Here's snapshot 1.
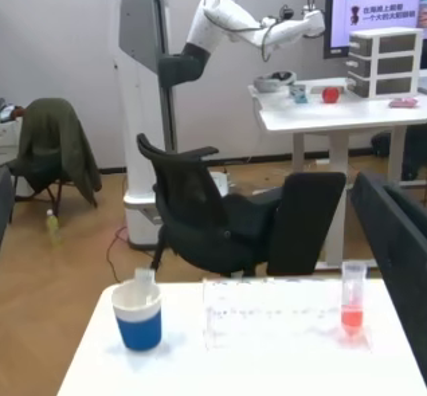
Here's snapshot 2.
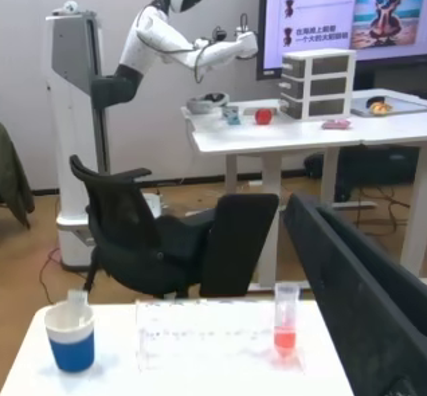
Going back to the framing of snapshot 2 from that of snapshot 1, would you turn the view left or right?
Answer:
Right
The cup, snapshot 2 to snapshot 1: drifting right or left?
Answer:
Right
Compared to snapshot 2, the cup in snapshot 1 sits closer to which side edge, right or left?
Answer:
Right
